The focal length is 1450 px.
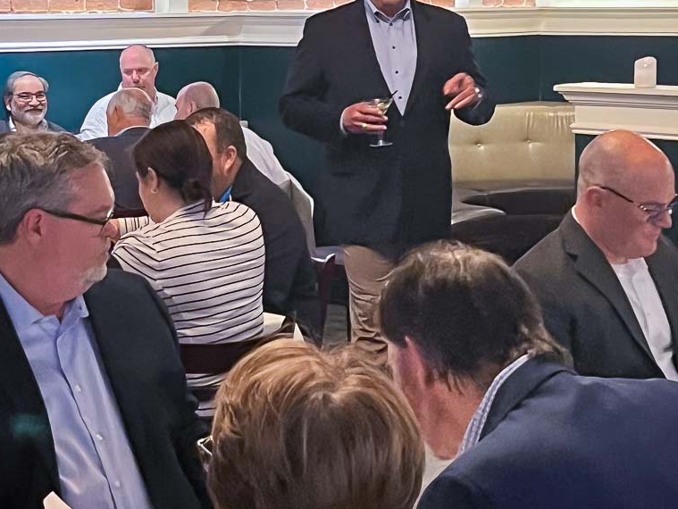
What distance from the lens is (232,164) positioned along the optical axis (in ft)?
15.5

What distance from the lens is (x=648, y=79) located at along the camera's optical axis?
21.2 ft

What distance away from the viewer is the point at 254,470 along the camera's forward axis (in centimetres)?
153

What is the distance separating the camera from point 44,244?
8.52 ft

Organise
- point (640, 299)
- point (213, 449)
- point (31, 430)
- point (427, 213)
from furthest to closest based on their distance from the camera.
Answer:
1. point (427, 213)
2. point (640, 299)
3. point (31, 430)
4. point (213, 449)

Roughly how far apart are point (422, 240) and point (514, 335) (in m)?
3.31

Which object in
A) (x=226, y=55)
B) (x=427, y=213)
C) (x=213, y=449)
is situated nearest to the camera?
(x=213, y=449)

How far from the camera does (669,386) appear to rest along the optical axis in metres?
2.04

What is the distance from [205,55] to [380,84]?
3472 mm

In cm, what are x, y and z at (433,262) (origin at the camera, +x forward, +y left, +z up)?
(214, -14, -1)

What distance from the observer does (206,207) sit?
3779mm

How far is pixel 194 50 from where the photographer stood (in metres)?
8.58

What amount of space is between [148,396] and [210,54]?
620 cm

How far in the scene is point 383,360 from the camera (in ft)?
7.69

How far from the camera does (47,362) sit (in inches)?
101

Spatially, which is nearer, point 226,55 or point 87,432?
point 87,432

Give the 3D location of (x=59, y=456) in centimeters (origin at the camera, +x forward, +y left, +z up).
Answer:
(253, 49, -35)

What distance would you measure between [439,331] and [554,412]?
0.23 meters

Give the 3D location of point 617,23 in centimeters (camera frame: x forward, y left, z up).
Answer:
(948, -183, 151)

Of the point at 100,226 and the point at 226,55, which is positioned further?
the point at 226,55

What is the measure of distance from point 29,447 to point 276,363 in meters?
0.99

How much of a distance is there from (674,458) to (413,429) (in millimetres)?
498

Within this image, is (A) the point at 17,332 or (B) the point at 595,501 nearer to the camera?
(B) the point at 595,501
